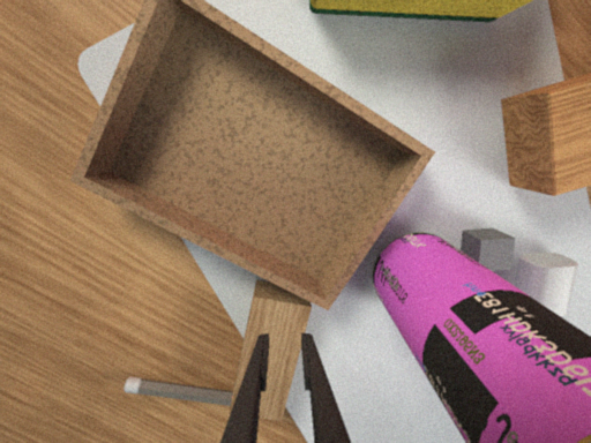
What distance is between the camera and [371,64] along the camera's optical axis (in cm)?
16.5

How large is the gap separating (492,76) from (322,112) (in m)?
0.093

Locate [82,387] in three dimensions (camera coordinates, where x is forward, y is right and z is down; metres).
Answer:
(0.213, -0.143, 0.111)

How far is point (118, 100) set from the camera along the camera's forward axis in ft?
0.466

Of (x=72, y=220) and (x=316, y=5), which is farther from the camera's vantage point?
(x=72, y=220)

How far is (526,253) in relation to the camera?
20.0 centimetres

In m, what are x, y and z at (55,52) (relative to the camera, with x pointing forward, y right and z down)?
(0.159, -0.120, -0.085)

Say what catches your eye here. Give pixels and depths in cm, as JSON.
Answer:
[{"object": "cube", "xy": [488, 247], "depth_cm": 17.6}, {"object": "pencil", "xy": [178, 391], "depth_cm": 20.9}, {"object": "tray", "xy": [246, 151], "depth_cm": 17.1}, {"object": "block", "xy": [284, 343], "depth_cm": 18.4}, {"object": "plug", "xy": [547, 279], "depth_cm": 18.2}, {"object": "can", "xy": [486, 345], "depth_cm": 10.0}]

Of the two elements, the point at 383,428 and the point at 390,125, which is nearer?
the point at 390,125

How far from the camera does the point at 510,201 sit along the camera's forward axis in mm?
190

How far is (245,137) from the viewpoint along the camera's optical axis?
169 millimetres

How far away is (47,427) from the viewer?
0.725ft

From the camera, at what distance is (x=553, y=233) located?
0.646 ft

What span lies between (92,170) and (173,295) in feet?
0.286

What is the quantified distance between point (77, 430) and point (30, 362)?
0.061 m

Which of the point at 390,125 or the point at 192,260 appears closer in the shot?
the point at 390,125

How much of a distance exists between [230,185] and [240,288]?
6.5 cm

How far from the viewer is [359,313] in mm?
206
